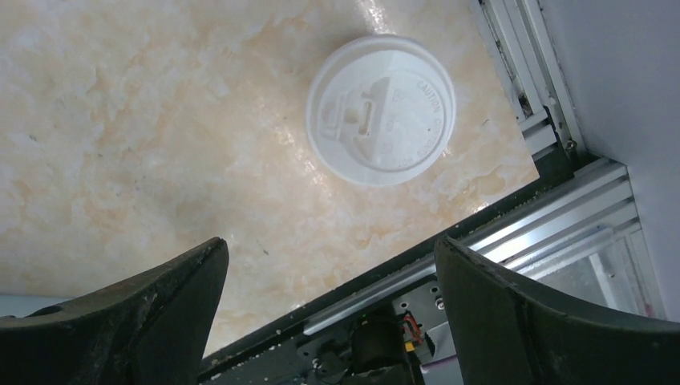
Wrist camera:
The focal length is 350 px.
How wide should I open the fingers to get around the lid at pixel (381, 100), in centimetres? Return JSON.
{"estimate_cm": 8.4}

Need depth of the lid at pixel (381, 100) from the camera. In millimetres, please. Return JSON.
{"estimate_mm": 192}

